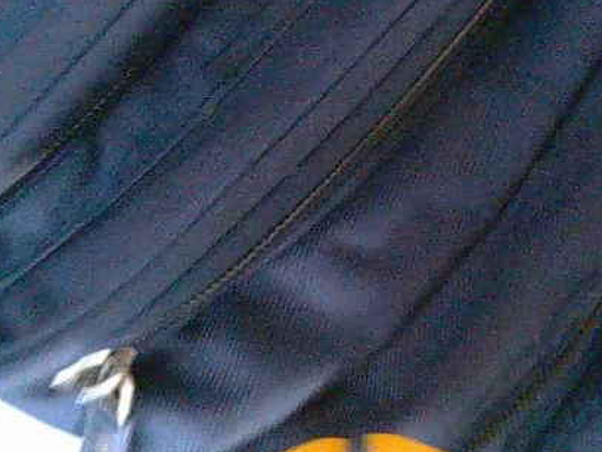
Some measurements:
Q: Which would the camera see as farther away: point [338, 303] or point [170, 96]?
A: point [338, 303]
Q: What depth would a depth sensor at the camera report for point [397, 154]? I need it in cm. Just the number.
A: 17.3
Q: Estimate how far from the lens point [531, 104] is. I need it in cm. Just the number.
A: 17.5
Q: What is the distance between the camera and point [202, 343]? I need it in cm. Just the number.
A: 17.0
Q: How far is point [359, 191] from me, looking through this camera? I need it in cm. Just the number.
A: 17.2
Q: Please determine how far apart point [170, 96] and point [338, 303] are. I need it in cm. Just the number.
A: 7.4
